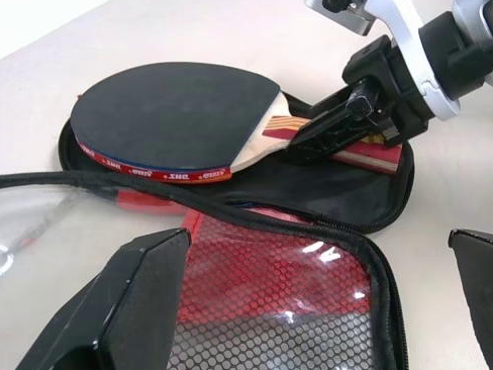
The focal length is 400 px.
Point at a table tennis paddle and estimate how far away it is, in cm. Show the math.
Pixel: (172, 116)
Opposite edges: (71, 123), (304, 123)
Apparent size = 304 - 71 = 233 px
Actual size ≈ 16.5 cm
Depth = focal length × actual size / apparent size = 400 × 16.5 / 233 = 28.3 cm
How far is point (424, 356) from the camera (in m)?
0.195
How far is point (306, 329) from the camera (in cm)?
18.7
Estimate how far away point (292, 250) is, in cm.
21.8
